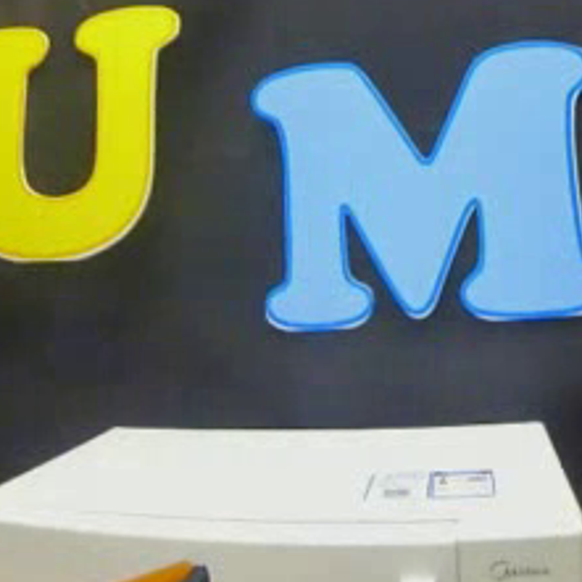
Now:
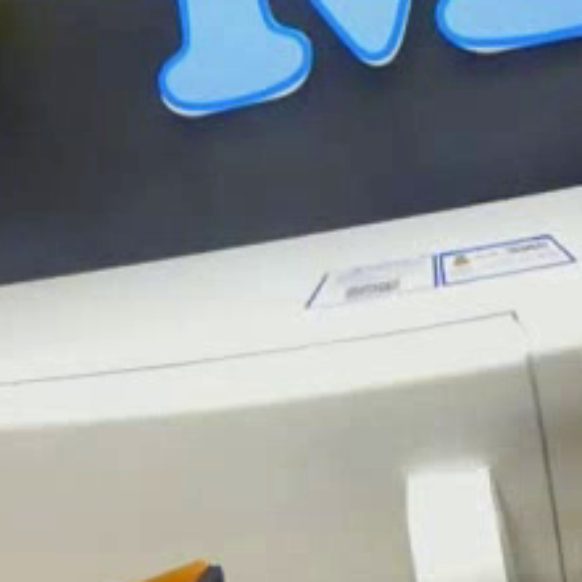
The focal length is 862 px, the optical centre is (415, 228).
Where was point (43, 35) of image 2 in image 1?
[182, 248]
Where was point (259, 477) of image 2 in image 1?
[333, 581]
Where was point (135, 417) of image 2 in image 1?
[284, 551]
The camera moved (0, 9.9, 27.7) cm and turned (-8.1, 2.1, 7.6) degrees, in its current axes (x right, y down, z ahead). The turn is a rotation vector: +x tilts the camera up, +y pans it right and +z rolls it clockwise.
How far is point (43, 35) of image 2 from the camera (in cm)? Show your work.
Same point in image 1: (182, 248)
Lens distortion: too large to triangulate
Depth: about 55.6 cm
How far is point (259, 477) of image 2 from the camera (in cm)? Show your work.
Same point in image 1: (333, 581)
Lens distortion: too large to triangulate
Depth: about 19.3 cm
